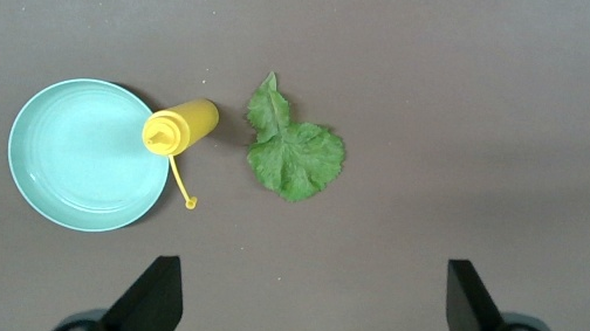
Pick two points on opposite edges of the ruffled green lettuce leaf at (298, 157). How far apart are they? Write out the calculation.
Physical size ≈ 14.8 cm
Edge pixels: (247, 107), (326, 185)
Size in pixels = √((326 − 247)² + (185 − 107)²) = 111 px
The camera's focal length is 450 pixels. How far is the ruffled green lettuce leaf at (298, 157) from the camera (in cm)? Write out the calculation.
Depth = focal length × physical size / size in pixels = 450 × 14.8 / 111 = 60.0 cm
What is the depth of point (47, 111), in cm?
57.1
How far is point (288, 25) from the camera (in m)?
0.586
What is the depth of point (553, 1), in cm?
60.1
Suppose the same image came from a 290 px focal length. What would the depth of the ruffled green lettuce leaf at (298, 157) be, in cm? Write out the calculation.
Depth = focal length × physical size / size in pixels = 290 × 14.8 / 111 = 38.7 cm
